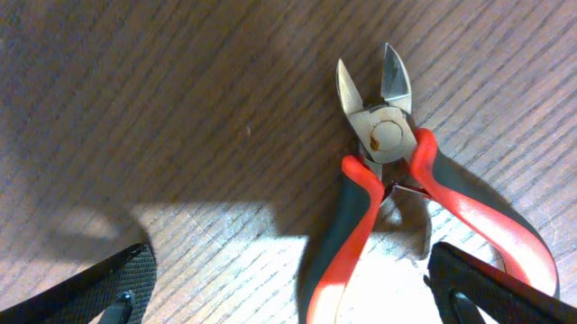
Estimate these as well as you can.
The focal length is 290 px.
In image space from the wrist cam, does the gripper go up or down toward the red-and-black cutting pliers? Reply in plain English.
Should be up.

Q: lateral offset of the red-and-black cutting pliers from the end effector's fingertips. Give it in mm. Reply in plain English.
It's 28 mm right.

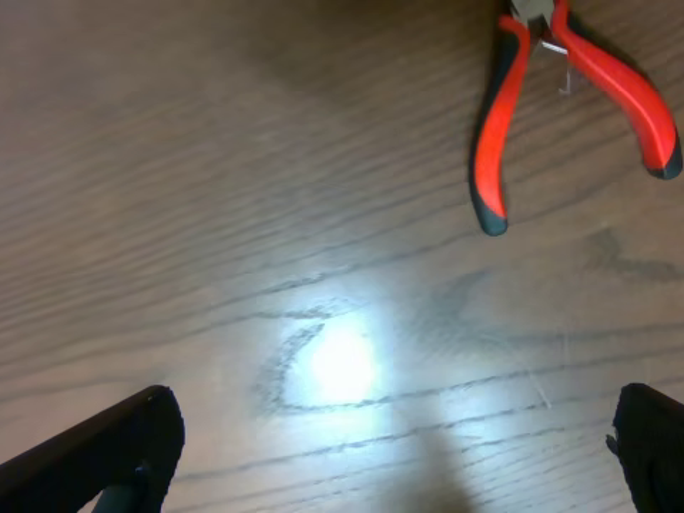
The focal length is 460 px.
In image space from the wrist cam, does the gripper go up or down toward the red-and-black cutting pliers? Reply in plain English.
Should be up.

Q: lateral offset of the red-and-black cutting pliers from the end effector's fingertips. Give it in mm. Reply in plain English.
It's 95 mm right.

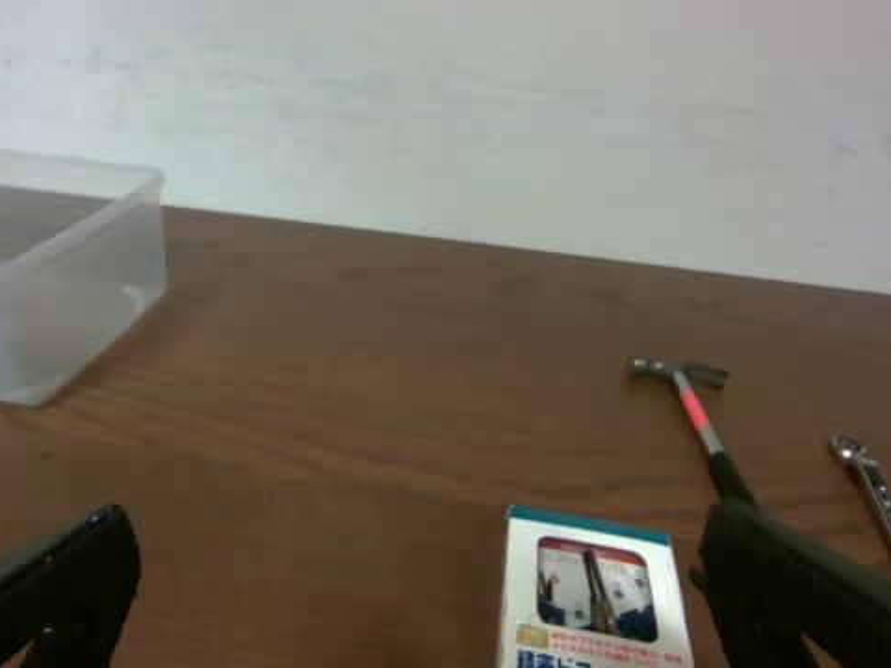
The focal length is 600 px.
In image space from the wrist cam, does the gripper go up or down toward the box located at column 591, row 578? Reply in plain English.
Should be down.

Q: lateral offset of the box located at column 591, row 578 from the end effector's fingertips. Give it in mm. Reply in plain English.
It's 80 mm right.

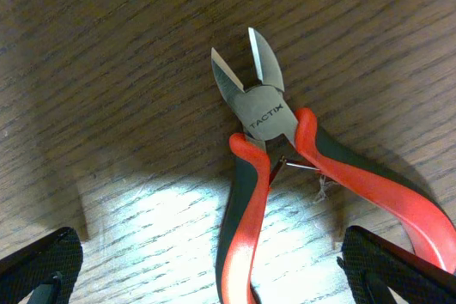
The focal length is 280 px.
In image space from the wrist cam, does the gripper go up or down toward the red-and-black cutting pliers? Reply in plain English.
Should be up.

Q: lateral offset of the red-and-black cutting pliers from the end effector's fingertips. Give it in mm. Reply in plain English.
It's 14 mm right.

